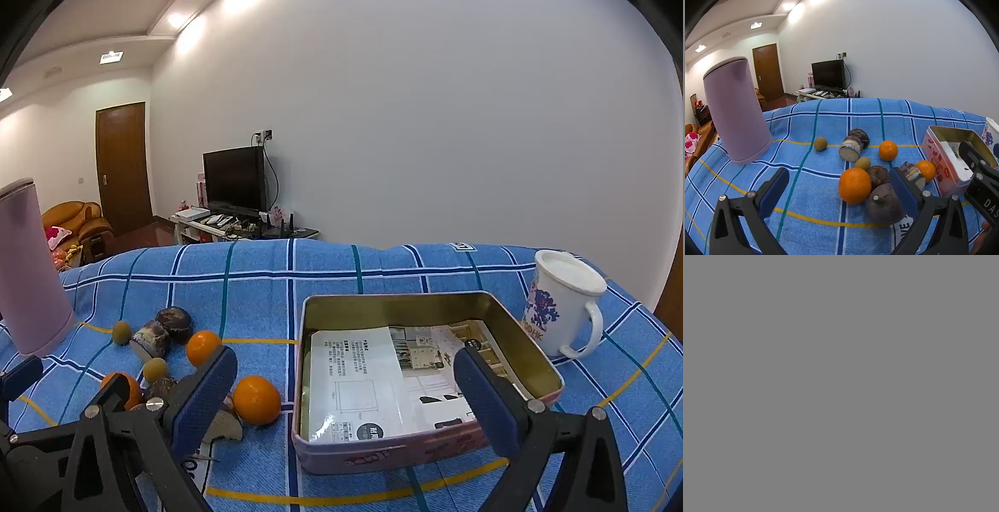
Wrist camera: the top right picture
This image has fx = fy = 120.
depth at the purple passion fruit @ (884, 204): 10.1 cm
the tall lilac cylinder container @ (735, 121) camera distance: 17.6 cm
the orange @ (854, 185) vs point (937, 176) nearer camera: The orange @ (854, 185)
